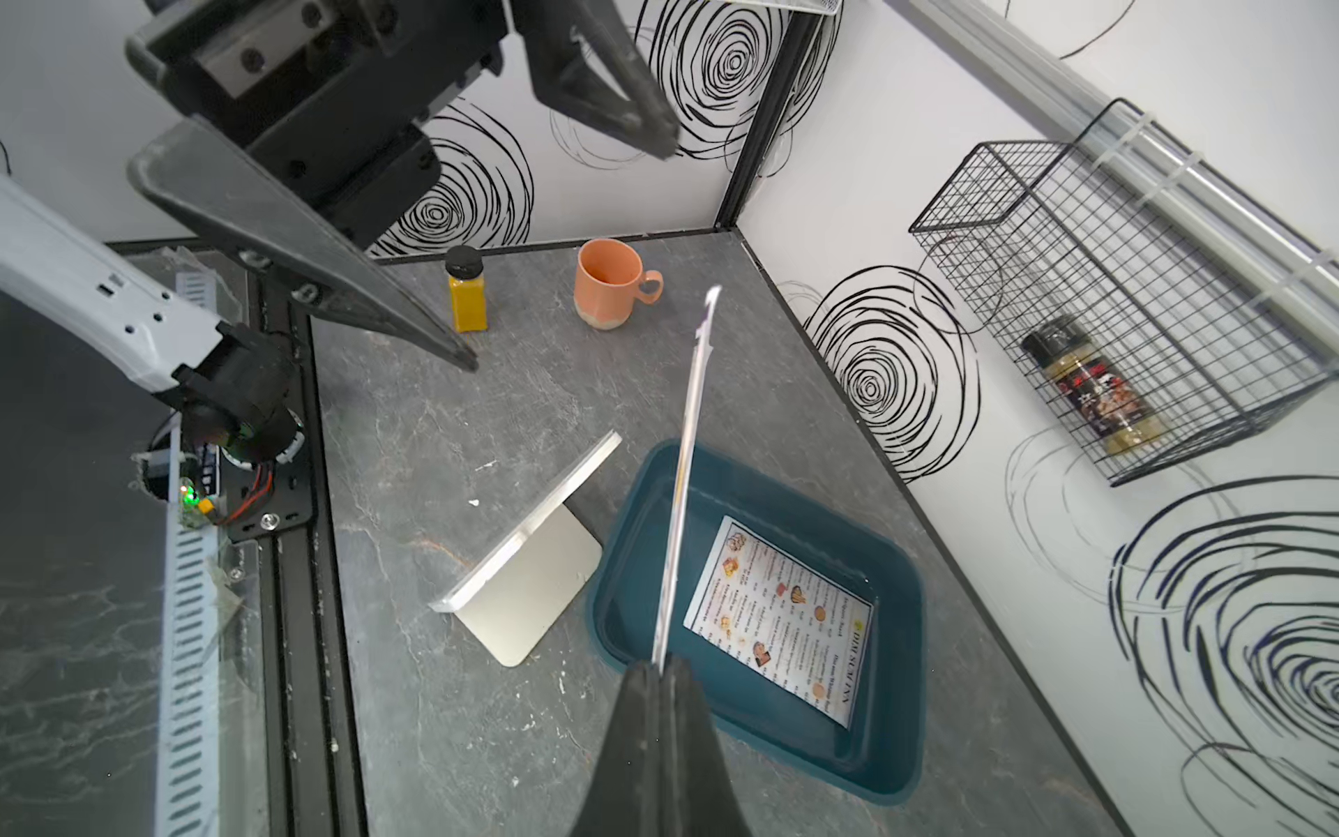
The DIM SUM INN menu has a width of 13.6cm.
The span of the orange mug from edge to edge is 11.6cm.
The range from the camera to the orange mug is 68.6cm.
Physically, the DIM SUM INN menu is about 20.6cm in length.
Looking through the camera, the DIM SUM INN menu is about 54.4cm away.
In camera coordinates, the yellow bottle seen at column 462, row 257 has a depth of 56.6cm.
